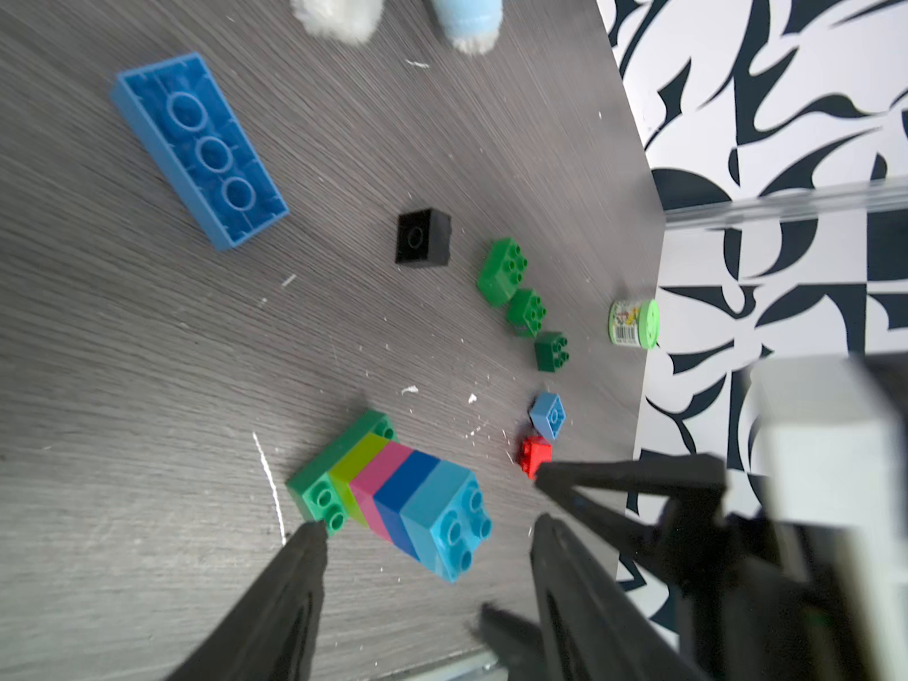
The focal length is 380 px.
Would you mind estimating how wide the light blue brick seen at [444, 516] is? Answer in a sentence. A grasp on the light blue brick seen at [444, 516] requires a jaw opening of about 3.5 cm.
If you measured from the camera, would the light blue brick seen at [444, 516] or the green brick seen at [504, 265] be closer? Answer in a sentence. For the light blue brick seen at [444, 516] versus the green brick seen at [504, 265], closer to the camera is the light blue brick.
